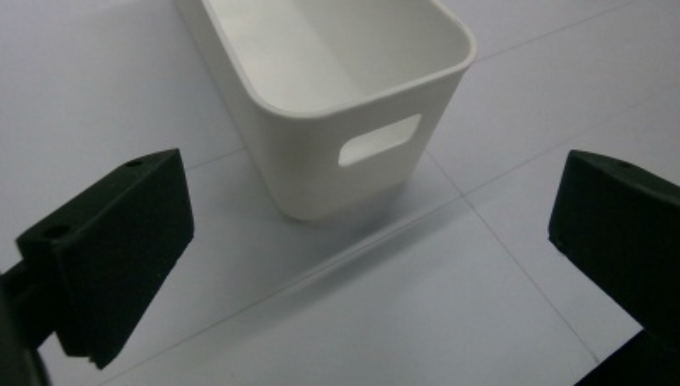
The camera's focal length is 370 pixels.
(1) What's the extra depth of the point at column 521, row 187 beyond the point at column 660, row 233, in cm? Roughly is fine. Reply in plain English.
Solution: Around 17 centimetres deeper.
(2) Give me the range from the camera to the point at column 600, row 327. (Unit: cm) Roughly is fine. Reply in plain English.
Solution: 19 centimetres from the camera.
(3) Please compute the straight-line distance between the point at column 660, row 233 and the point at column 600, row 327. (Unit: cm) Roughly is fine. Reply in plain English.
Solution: About 16 centimetres.
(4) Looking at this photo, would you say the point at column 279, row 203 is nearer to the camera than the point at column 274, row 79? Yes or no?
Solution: Yes
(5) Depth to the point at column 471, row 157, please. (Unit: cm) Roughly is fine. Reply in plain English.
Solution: Roughly 24 centimetres from the viewpoint.
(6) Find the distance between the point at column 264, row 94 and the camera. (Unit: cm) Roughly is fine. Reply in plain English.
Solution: Around 26 centimetres.
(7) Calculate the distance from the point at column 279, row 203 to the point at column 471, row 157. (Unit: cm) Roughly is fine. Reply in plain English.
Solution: Approximately 13 centimetres.
